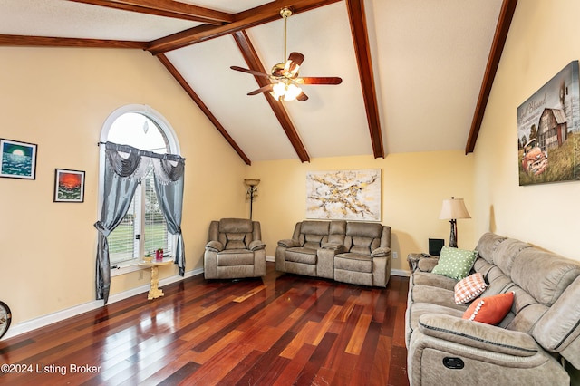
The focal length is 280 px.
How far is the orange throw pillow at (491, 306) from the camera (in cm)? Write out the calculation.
Edges: (462, 316), (512, 307)
Real span ≈ 34.8 cm
Span in the image = √((512 - 462)² + (316 - 307)²) = 51 px
Distance from the camera = focal length · real span / span in the image = 280 · 34.8 / 51 = 191.1 cm
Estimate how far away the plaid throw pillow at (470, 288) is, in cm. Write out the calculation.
Edges: (454, 302), (487, 284)
Real span ≈ 34.1 cm
Span in the image = √((487 - 454)² + (302 - 284)²) = 38 px
Distance from the camera = focal length · real span / span in the image = 280 · 34.1 / 38 = 251.3 cm
